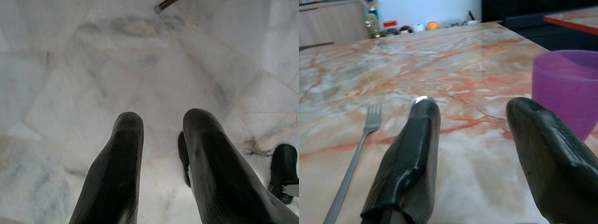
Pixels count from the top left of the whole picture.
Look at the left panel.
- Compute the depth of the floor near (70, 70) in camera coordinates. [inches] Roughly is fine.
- Estimated at 28 in.
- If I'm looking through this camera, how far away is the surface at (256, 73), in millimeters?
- Roughly 635 mm from the viewpoint.
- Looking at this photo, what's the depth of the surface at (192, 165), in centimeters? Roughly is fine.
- Estimated at 9 cm.
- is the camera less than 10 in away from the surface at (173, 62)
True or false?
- false
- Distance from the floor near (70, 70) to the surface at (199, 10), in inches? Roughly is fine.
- Just about 20 in.
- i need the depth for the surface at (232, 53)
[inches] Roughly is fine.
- Roughly 25 in from the viewpoint.
